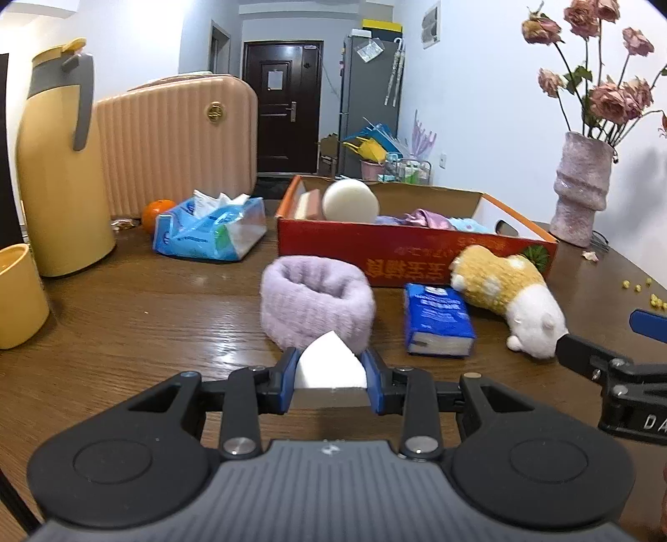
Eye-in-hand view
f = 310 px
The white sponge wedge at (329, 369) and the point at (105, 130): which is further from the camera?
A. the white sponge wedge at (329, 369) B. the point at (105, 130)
B. the point at (105, 130)
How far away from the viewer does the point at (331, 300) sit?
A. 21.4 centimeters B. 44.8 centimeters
A. 21.4 centimeters
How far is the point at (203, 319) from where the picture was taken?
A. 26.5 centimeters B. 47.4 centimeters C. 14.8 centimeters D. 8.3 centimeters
A. 26.5 centimeters
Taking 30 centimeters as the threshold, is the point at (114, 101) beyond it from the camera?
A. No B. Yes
B. Yes
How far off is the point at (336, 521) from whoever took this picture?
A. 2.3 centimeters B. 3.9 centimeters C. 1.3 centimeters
B. 3.9 centimeters
